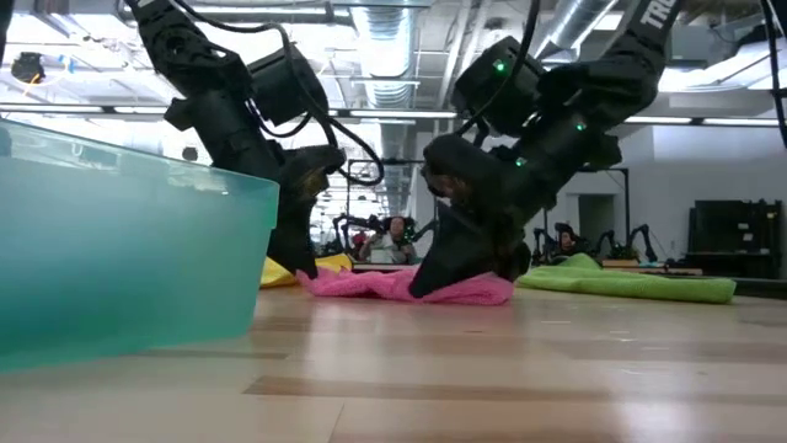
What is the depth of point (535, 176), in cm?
32.7
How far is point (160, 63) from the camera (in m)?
0.378
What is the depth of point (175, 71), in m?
0.384
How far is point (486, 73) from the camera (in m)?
0.339
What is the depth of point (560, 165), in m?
0.331
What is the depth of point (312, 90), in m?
0.403
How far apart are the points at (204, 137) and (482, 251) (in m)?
0.281
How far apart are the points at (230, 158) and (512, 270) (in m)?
0.284
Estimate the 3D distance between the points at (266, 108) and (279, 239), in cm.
13.0
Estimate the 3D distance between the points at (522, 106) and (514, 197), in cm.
7.9
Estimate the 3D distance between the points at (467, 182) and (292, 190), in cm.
18.2
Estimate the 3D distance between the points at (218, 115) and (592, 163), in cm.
35.4
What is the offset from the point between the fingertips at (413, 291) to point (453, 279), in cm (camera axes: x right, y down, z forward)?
3.3, -1.0, -0.3
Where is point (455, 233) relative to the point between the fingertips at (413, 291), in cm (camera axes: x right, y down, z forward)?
3.5, -4.9, -0.4
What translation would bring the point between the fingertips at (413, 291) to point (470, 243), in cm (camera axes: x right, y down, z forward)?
4.4, -4.2, -2.2
